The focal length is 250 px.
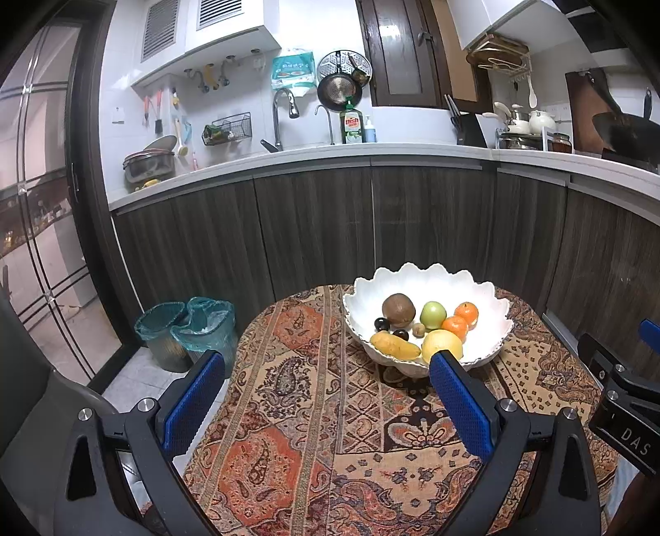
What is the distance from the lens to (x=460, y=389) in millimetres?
77

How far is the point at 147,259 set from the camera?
3.270 feet

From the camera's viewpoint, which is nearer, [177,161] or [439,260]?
[439,260]

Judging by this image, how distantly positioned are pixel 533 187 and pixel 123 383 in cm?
182.6

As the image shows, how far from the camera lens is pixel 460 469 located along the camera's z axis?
0.620 ft

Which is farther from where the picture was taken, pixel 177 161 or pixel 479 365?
pixel 177 161

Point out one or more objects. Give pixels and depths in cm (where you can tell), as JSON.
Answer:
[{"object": "yellow mango", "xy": [394, 346], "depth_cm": 32.3}, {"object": "white scalloped bowl", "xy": [486, 346], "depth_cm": 32.8}, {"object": "white counter", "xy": [288, 154], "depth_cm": 73.6}, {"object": "large yellow fruit", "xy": [439, 343], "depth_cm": 31.1}, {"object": "glass door", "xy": [37, 206]}, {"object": "green apple", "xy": [433, 315], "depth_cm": 38.7}]

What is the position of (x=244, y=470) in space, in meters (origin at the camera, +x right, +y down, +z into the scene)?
(-0.092, 0.213, 0.214)

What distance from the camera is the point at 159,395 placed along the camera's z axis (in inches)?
34.38

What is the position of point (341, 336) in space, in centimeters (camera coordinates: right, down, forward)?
(2.6, 9.7, 42.9)

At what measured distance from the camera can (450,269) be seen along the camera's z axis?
0.872 m

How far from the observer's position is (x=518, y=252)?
0.602 metres

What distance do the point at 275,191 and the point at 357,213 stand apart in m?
0.287

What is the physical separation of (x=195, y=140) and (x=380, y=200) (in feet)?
4.023

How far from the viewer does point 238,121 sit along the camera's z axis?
116.1 cm

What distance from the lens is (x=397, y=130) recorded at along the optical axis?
3.673 feet

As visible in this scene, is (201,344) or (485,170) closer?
(485,170)

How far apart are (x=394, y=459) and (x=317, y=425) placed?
0.335 ft
